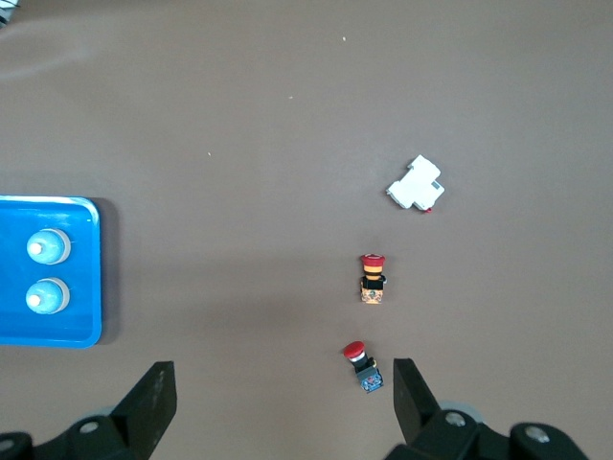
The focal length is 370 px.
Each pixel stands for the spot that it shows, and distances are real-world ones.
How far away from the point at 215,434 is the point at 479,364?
48.4 cm

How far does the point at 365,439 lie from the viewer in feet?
2.135

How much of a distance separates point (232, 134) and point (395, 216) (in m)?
0.307

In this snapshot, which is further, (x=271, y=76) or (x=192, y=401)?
(x=192, y=401)

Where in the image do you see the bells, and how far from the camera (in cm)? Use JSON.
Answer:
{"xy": [48, 247], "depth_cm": 62.4}

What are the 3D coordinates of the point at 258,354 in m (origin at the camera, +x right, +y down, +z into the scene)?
(-0.089, 0.216, 0.652)

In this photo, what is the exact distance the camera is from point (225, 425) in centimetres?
66.6

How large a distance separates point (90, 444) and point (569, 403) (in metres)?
0.760

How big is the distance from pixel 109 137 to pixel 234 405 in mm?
523

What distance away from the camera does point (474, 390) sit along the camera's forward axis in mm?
630

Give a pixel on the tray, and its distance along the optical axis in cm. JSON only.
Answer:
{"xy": [86, 216], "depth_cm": 65.3}

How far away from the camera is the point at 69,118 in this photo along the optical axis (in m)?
0.645

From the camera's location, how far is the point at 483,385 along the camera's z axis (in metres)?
0.628

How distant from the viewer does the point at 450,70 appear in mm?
595

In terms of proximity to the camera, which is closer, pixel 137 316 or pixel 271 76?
pixel 271 76

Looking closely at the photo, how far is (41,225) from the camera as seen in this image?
25.93 inches

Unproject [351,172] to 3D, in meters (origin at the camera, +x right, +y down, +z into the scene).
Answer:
(0.070, -0.099, 0.619)

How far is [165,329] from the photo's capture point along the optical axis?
0.660 meters
